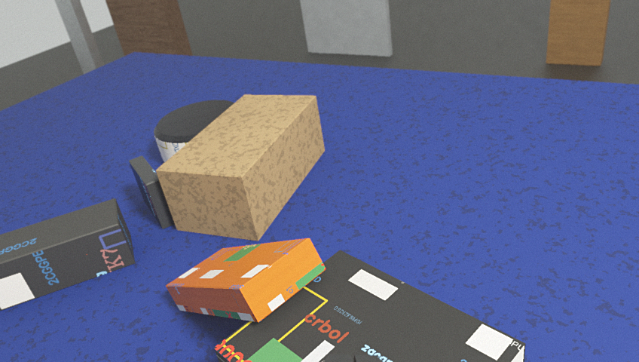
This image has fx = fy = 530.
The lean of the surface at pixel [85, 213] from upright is 90°.
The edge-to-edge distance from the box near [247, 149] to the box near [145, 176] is 0.6 cm.
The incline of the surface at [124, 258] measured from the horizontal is 90°.
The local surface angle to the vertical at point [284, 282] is 28°.
